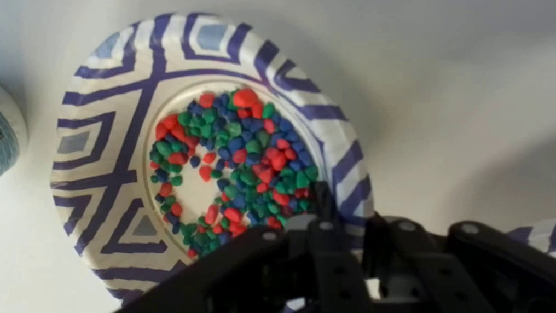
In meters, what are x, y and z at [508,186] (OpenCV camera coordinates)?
(0.105, 0.014, 0.188)

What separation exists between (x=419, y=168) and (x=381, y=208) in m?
0.027

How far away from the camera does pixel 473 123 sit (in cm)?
18.3

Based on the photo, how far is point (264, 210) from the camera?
0.201 meters

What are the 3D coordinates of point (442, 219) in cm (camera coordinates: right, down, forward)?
(8.0, 3.1, 19.9)

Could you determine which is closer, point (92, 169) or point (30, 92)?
point (92, 169)

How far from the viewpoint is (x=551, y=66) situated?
17.1 centimetres

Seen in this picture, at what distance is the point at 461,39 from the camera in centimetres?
17.3

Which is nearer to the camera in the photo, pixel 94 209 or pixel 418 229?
pixel 418 229

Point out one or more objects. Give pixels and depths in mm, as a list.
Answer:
- patterned bowl (140, 108): 191 mm

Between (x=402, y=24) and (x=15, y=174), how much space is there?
23.0cm

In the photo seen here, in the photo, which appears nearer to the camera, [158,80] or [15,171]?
[158,80]

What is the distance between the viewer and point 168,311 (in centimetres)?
8.8

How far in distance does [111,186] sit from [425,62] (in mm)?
159

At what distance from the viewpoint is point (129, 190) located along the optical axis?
207 millimetres

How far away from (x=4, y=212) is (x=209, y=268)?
0.213m

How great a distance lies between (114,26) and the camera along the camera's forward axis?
197mm

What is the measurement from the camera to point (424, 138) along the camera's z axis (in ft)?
0.618
